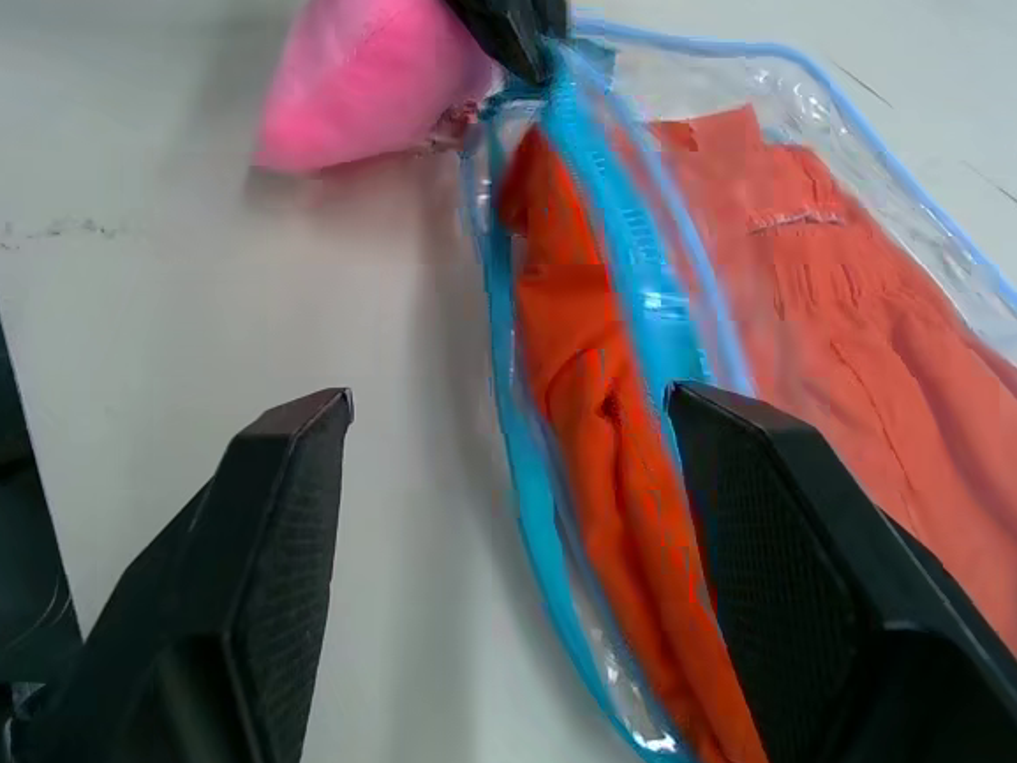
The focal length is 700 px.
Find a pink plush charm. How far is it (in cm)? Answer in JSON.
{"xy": [379, 62], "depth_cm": 20.0}
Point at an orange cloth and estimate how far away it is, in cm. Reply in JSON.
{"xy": [857, 348], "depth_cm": 22.9}
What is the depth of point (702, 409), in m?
0.091
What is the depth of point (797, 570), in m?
0.065
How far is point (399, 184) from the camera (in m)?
0.263
